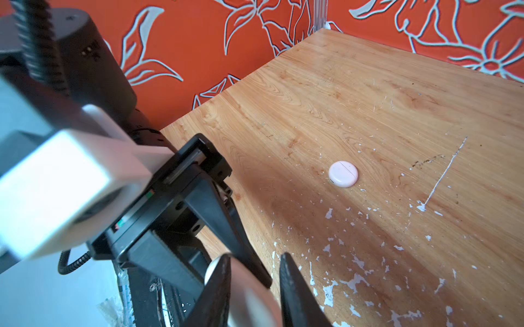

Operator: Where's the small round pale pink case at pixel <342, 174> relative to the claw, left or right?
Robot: Right.
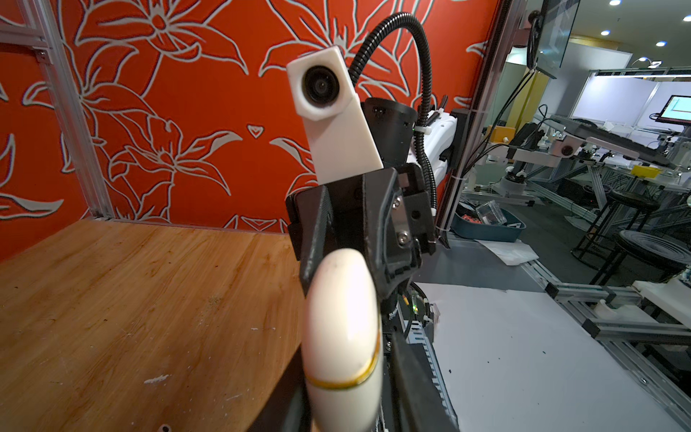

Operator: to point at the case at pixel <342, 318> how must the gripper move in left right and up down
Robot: 0 in to the left / 1 in up.
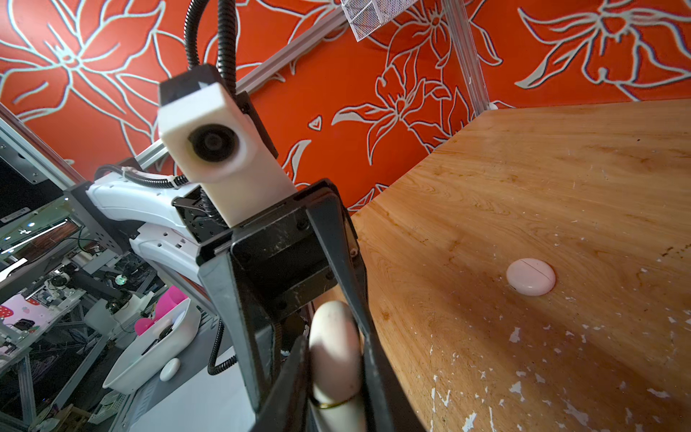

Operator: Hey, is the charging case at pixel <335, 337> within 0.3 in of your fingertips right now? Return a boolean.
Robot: False
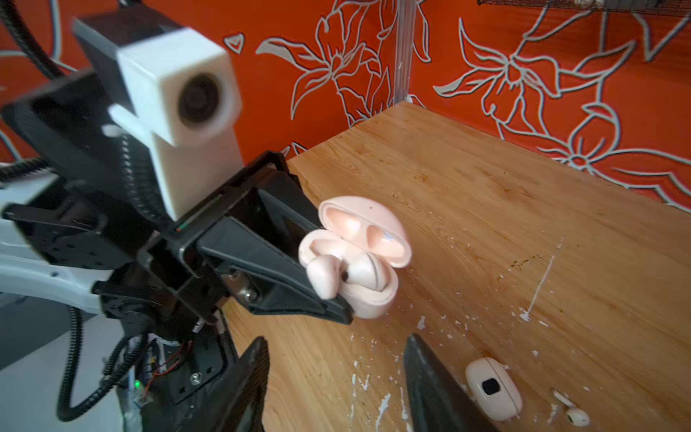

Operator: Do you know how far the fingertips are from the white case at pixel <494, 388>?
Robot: 11 in.
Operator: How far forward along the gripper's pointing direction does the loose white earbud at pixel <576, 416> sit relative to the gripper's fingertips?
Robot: 3 in.
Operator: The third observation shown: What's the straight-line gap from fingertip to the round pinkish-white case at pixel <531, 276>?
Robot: 13 in.
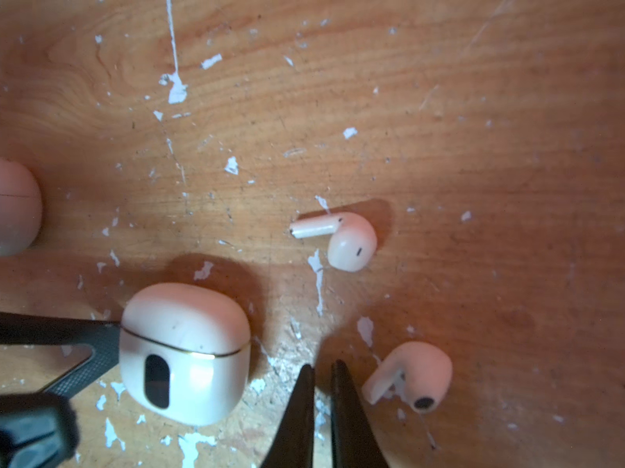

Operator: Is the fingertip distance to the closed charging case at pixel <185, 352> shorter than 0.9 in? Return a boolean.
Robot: False
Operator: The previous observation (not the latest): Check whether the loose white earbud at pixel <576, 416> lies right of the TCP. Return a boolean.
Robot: True
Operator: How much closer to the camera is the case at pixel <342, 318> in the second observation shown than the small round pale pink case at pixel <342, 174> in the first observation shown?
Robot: 10 in.
